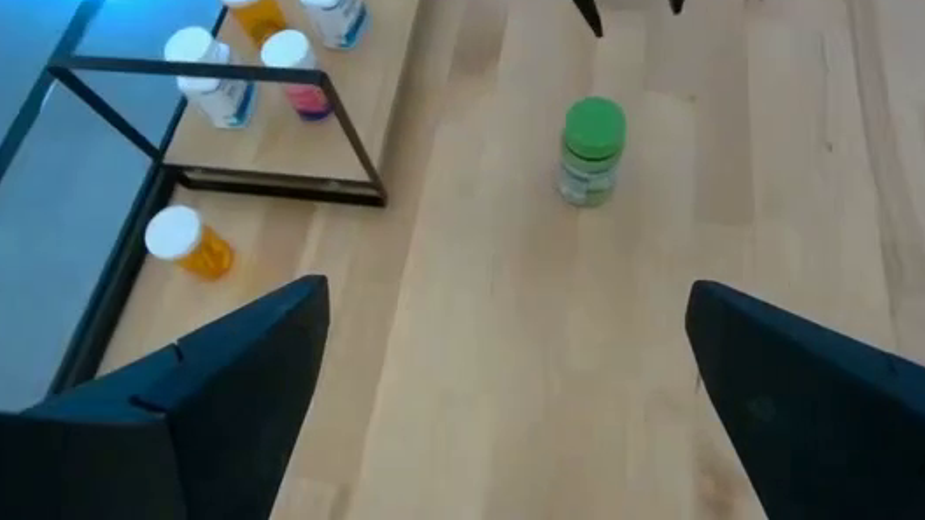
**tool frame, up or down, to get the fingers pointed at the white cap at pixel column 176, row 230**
down

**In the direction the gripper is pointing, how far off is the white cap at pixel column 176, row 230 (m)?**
0.317 metres

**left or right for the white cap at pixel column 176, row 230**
left

